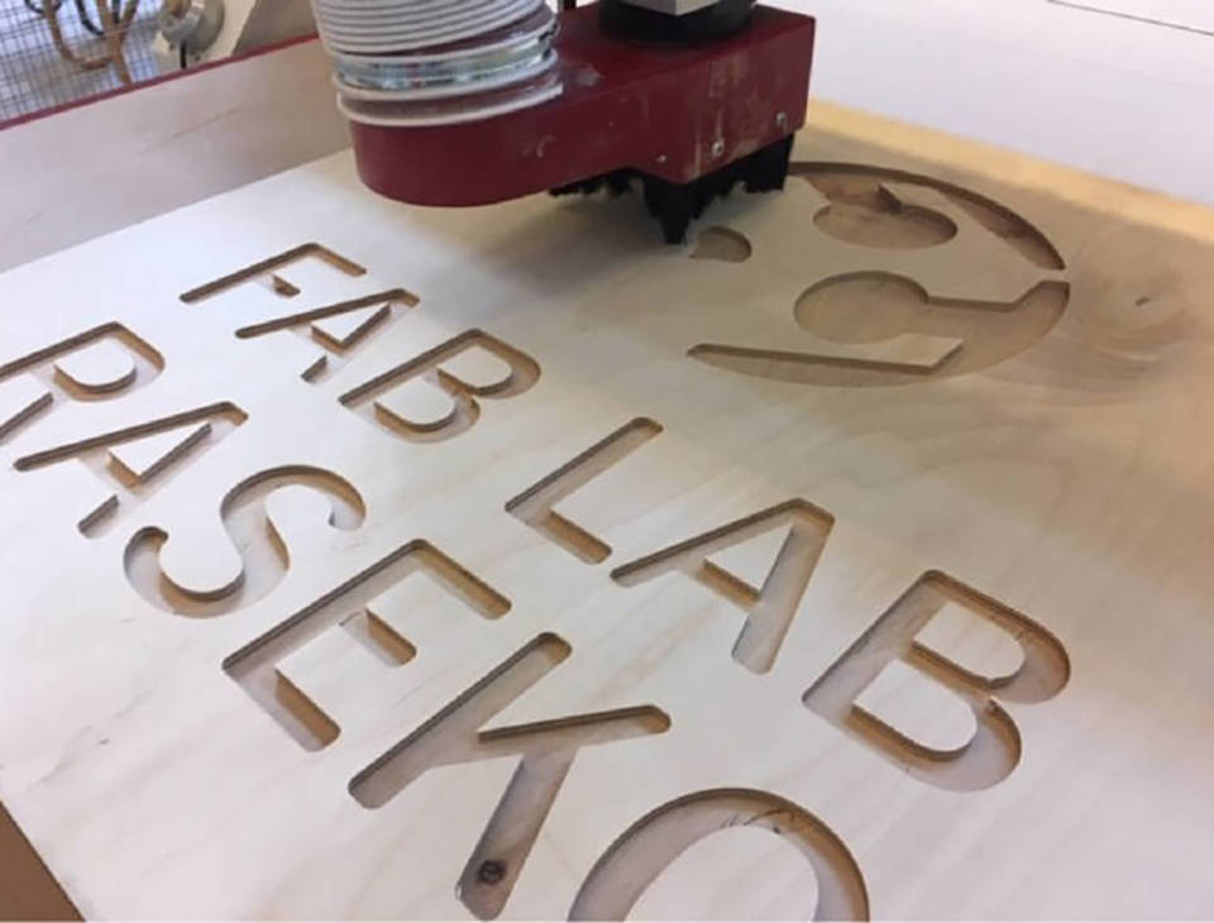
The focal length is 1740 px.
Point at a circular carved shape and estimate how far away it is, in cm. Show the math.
Location: (903, 285)
Edges: (691, 349), (1059, 258)
Apparent size = sqrt((1059 - 691)**2 + (349 - 258)**2) = 379 px
True size ~ 21.1 cm
Depth = focal length * true size / apparent size = 1740 * 21.1 / 379 = 96.9 cm
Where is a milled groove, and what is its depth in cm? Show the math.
Location: (573, 482)
Edges: (540, 534), (641, 417)
Apparent size = sqrt((641 - 540)**2 + (534 - 417)**2) = 155 px
True size ~ 7.4 cm
Depth = focal length * true size / apparent size = 1740 * 7.4 / 155 = 83.1 cm
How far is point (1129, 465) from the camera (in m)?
0.83
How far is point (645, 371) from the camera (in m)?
0.90
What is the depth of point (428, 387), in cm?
90.1
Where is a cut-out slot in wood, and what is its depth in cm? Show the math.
Location: (893, 333)
Edges: (688, 352), (1060, 314)
Apparent size = sqrt((1060 - 688)**2 + (352 - 314)**2) = 374 px
True size ~ 20.1 cm
Depth = focal length * true size / apparent size = 1740 * 20.1 / 374 = 93.5 cm
